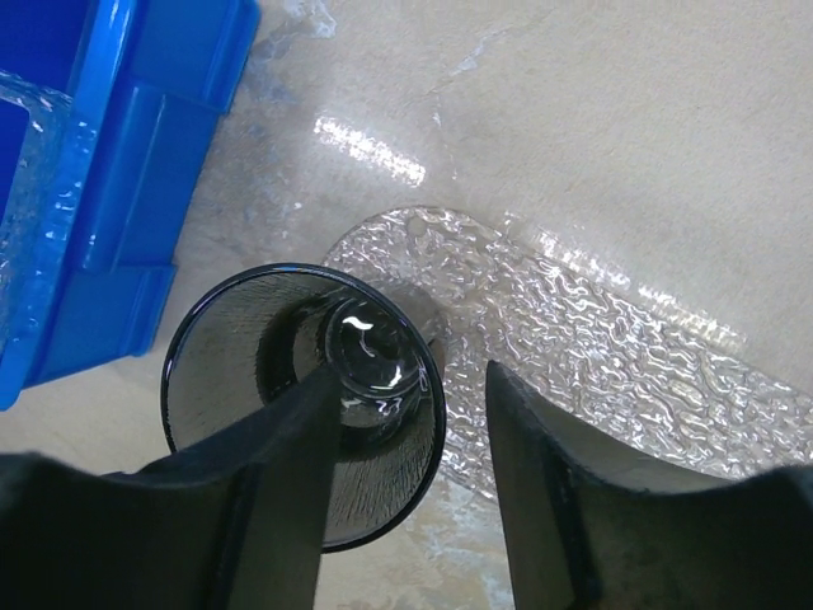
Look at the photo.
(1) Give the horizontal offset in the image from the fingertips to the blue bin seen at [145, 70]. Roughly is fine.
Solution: 0.10m left
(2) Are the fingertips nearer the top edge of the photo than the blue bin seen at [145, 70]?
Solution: no
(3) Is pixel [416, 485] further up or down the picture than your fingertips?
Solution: down
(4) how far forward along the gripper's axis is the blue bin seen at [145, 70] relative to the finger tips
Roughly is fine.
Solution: 0.10m
